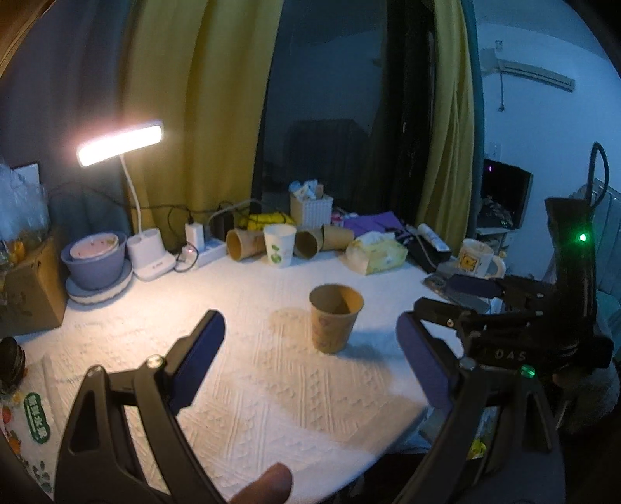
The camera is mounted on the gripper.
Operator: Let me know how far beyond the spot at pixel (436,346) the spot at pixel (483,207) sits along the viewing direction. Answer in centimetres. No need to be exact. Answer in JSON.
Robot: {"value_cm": 122}
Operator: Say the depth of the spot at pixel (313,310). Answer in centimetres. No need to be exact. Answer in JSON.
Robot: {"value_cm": 29}
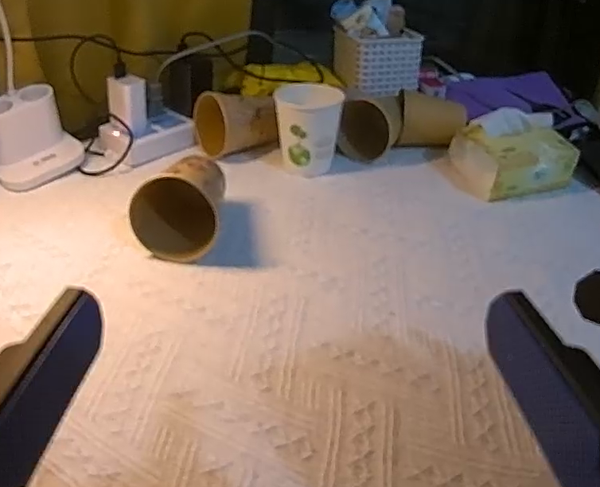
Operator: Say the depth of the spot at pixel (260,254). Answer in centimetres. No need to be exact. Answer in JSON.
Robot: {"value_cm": 39}
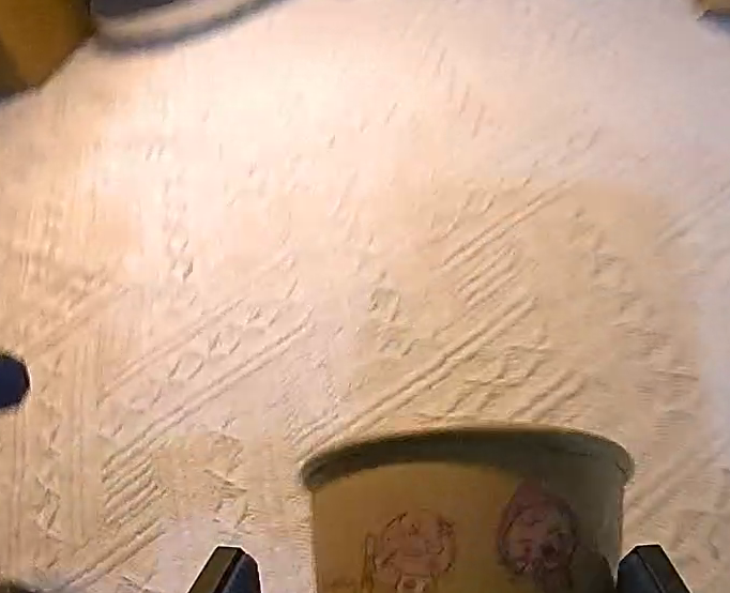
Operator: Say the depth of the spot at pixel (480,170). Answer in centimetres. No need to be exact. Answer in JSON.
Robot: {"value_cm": 25}
